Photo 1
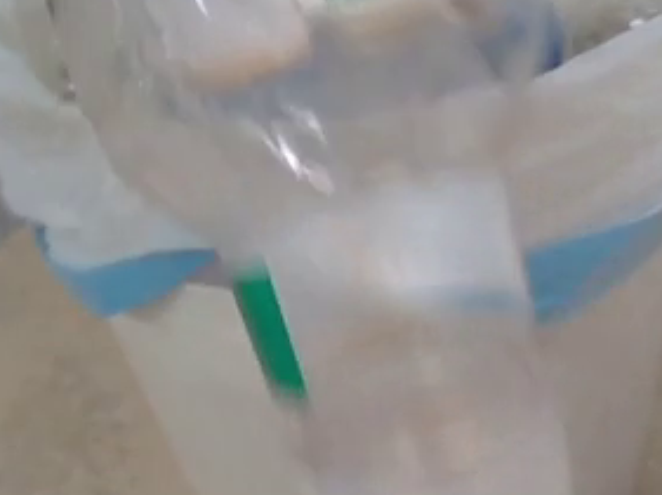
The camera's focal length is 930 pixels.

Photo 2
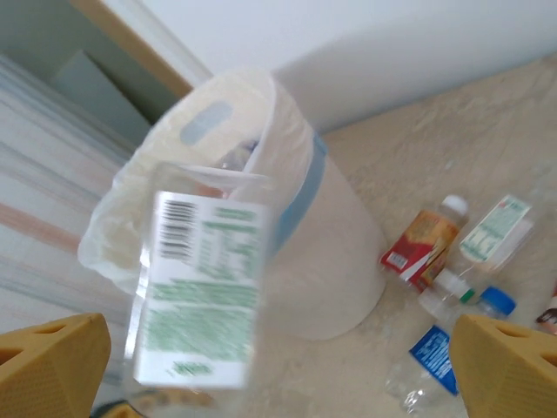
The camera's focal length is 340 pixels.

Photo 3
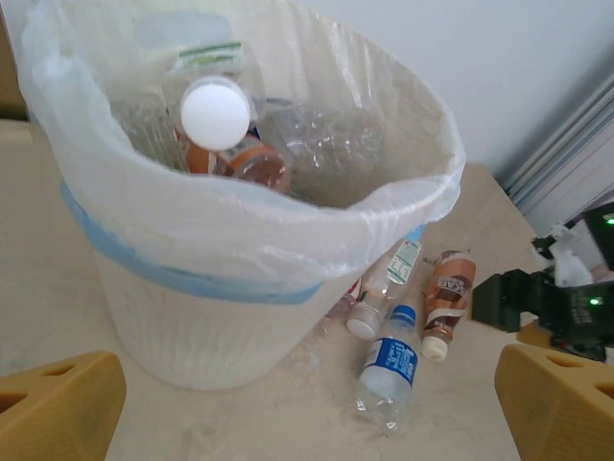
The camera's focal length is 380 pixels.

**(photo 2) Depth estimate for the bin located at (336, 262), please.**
37.1 centimeters

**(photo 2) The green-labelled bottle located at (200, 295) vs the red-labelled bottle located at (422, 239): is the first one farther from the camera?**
No

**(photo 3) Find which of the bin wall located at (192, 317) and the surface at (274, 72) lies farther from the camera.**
The surface at (274, 72)

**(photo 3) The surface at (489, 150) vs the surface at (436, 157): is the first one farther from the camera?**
Yes

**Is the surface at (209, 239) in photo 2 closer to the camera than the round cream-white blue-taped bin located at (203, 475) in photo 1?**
Yes

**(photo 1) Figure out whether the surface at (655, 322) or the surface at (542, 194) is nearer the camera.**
The surface at (542, 194)

